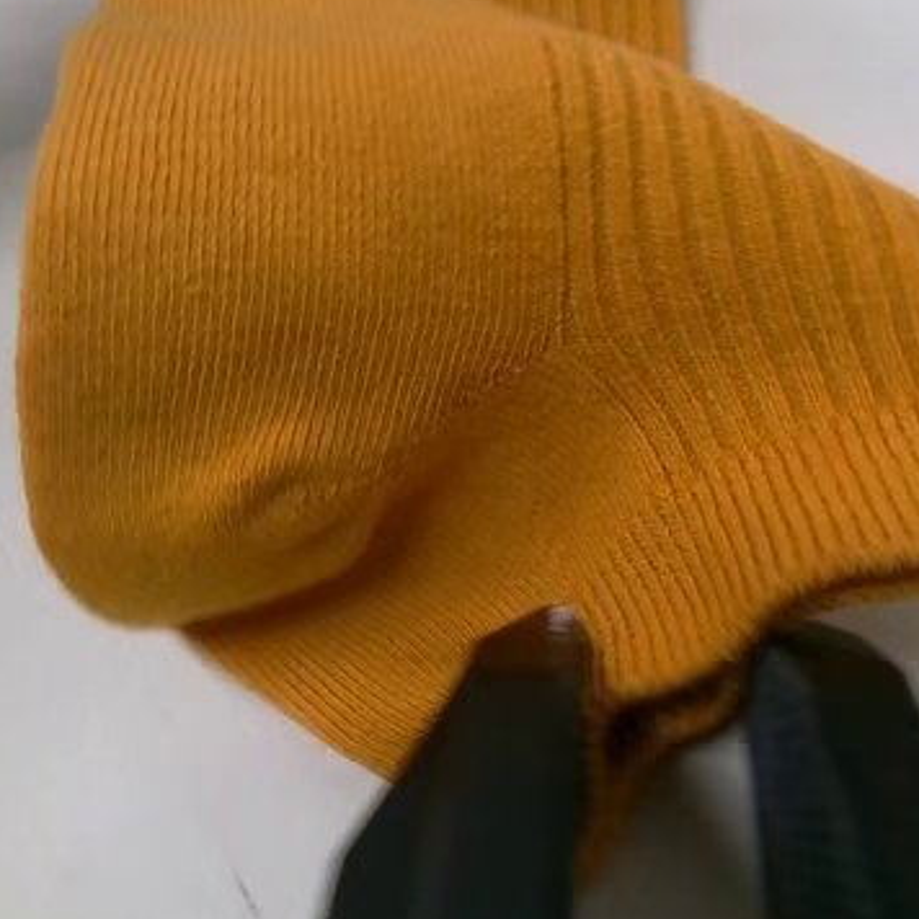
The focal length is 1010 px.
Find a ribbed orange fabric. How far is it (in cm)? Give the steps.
Pixel: (445, 323)
Opposite edges: (42, 547), (811, 145)
Size in pixels = sqrt((811 - 42)^2 + (547 - 145)^2) = 868 px
True size ≈ 8.0 cm
Depth = focal length * true size / size in pixels = 1010 * 8.0 / 868 = 9.3 cm
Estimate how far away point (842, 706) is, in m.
0.073
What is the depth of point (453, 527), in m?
0.104
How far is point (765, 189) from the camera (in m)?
0.095
